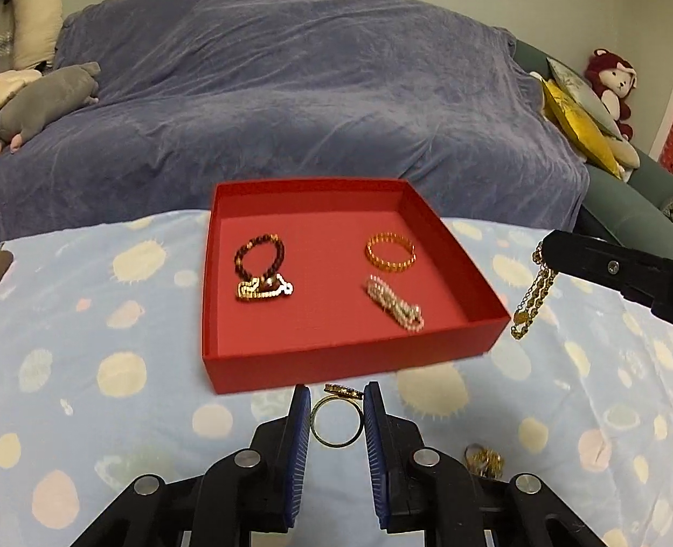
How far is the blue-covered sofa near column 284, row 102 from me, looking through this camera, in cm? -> Roughly 82.4 centimetres.
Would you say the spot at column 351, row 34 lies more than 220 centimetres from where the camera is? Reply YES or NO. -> NO.
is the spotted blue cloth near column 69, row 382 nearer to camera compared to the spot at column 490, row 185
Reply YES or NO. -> YES.
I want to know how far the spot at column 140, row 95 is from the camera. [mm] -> Roughly 865 millimetres.
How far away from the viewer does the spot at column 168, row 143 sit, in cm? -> Roughly 69.4 centimetres.
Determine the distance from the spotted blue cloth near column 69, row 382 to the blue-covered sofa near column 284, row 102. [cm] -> Roughly 83.9 centimetres.
